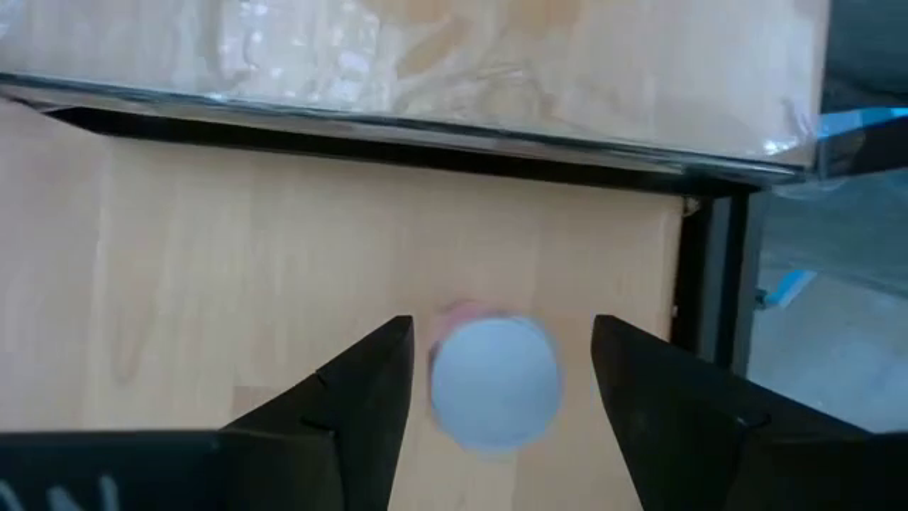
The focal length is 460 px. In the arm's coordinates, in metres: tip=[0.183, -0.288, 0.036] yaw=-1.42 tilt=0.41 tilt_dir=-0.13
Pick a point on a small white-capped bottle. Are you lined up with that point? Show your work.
Small white-capped bottle: pixel (493, 383)
Spot straight below the gripper: (500, 340)
Gap right in the image ~ -0.005 m
Gap up in the image ~ -0.005 m
Image right, in the arm's axes = (cos(yaw), sin(yaw)) = (cos(-1.42), sin(-1.42)) = (0.150, -0.989)
Image up, in the arm's axes = (-sin(yaw), cos(yaw)) = (0.989, 0.150)
Move = gap right * image right + gap up * image up = -0.005 * (0.150, -0.989) + (-0.005) * (0.989, 0.150) = (-0.006, 0.004) m
Target = tip + move = (0.183, -0.288) + (-0.006, 0.004) = (0.177, -0.284) m
Length of the move = sqrt((-0.006)**2 + 0.004**2) = 0.007 m
Lined up (within 0.02 m)? 0.007 < 0.02, so yes
